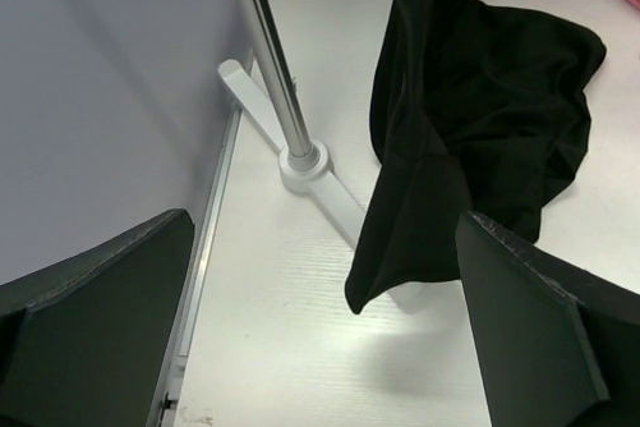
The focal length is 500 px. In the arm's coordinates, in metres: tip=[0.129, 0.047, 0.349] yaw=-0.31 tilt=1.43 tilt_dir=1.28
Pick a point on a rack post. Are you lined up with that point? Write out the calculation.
Rack post: at (282, 76)
Going straight down, the gripper lands at: (392, 381)
Error right in the image ≈ -0.071 m
Error up in the image ≈ 0.214 m
Image right, in the arm's axes = (cos(yaw), sin(yaw)) = (cos(-0.31), sin(-0.31)) = (0.952, -0.305)
Image up, in the arm's axes = (-sin(yaw), cos(yaw)) = (0.305, 0.952)
Move = error right × image right + error up × image up = -0.071 × (0.952, -0.305) + 0.214 × (0.305, 0.952) = (-0.002, 0.225) m
Goal = tip + move = (0.129, 0.047) + (-0.002, 0.225) = (0.127, 0.272) m
Distance to move = √((-0.002)² + 0.225²) = 0.225 m
Lined up (within 0.02 m)? 0.225 ≥ 0.02, so no
